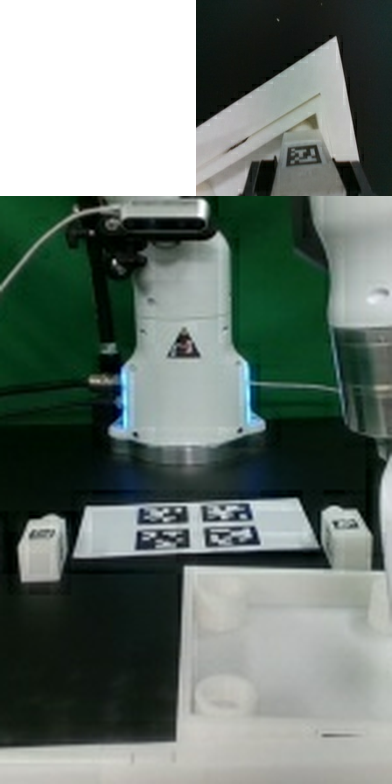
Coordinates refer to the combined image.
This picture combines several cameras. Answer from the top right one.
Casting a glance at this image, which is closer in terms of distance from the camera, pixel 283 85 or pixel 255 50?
pixel 283 85

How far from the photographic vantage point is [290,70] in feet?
0.374

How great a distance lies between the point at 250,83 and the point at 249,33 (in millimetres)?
29

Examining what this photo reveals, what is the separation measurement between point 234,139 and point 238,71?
1.74 inches

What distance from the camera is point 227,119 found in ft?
0.398

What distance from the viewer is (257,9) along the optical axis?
5.51 inches

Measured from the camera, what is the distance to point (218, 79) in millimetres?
149

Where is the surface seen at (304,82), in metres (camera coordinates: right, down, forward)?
(0.007, -0.006, 0.114)

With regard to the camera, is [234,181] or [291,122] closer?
[291,122]

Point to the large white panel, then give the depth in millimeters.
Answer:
(292, 101), 116 millimeters

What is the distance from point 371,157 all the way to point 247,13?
0.504 feet

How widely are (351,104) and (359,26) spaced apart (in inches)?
1.72

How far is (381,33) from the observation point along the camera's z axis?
134 mm

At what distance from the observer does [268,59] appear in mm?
144

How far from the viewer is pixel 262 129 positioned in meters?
0.120

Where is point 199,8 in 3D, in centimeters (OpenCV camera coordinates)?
(-10.0, -5.2, 14.4)

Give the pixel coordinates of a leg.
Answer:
[303,157]

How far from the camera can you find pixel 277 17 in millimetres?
139

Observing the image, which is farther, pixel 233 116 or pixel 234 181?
pixel 234 181
